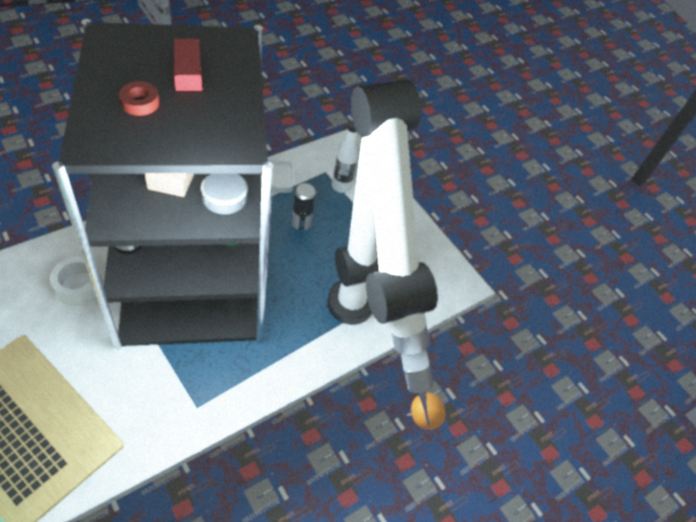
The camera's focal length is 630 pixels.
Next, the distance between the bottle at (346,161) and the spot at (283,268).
Best guess: 0.33 m.
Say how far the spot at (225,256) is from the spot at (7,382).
I'd say 0.53 m.
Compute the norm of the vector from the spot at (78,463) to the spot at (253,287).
Close to 0.49 m.
